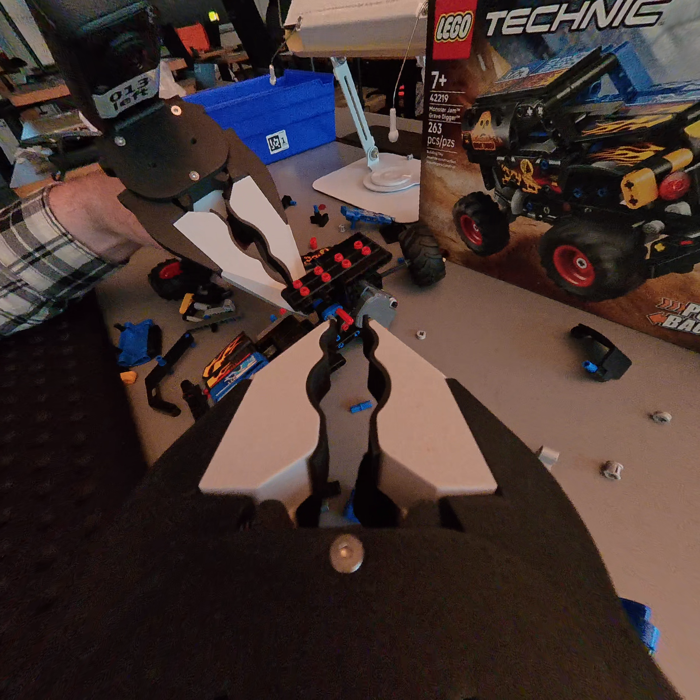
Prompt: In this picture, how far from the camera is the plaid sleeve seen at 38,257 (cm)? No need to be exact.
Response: I'd estimate 24 cm.

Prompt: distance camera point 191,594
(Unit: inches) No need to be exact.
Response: It's 2 in away.

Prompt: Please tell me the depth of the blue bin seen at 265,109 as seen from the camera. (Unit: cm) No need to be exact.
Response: Its depth is about 51 cm.

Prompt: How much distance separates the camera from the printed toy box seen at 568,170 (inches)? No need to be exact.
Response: 8 in from the camera.

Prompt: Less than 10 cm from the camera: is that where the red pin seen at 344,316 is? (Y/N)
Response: N

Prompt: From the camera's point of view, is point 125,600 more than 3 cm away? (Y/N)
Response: Y

